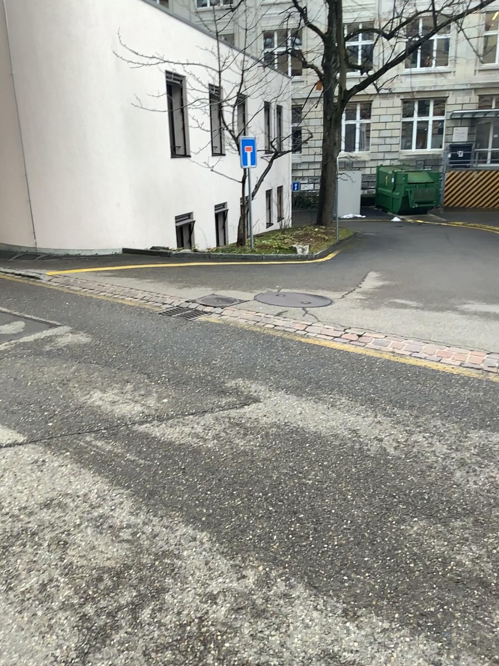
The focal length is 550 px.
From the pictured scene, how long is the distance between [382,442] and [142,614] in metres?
1.75

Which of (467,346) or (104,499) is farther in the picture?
(467,346)

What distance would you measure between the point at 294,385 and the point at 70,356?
185 cm

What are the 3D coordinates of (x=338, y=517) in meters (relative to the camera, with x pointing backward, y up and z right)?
(-2.60, -0.90, 0.42)

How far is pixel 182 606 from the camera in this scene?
208 cm

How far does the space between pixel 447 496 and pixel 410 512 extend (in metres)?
0.25

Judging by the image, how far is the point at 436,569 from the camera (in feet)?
7.49

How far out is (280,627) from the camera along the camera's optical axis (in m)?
2.00

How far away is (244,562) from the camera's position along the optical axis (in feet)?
7.56

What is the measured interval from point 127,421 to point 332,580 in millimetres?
1728

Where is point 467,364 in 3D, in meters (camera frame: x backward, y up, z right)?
(-4.50, -0.31, 1.78)

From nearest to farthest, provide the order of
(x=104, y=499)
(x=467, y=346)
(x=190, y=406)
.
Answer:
1. (x=104, y=499)
2. (x=190, y=406)
3. (x=467, y=346)

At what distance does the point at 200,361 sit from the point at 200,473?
63.9 inches

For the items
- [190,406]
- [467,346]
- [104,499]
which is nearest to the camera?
[104,499]

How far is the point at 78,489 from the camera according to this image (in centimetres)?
278

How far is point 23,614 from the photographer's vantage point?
2.04 meters

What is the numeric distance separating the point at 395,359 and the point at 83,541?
2.99 meters

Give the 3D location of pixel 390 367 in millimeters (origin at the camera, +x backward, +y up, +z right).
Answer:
(-4422, -329, 1130)

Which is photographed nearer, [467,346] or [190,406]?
[190,406]

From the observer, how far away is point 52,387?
3914mm

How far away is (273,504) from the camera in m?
2.69

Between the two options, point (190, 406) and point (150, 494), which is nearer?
point (150, 494)

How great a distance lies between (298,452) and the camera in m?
3.16
